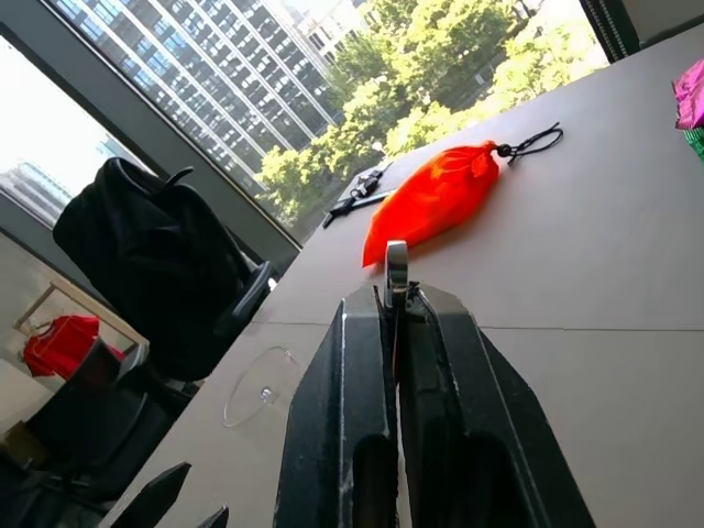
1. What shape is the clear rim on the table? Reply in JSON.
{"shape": "round"}
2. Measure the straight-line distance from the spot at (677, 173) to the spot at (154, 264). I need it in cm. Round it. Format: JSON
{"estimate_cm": 84}
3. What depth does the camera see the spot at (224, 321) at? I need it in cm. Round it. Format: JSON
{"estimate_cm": 87}
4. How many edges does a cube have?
12 edges
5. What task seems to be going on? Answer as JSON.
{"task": "gripper approaching or picking up a drawstring pouch on a table"}
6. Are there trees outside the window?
Yes, there are.
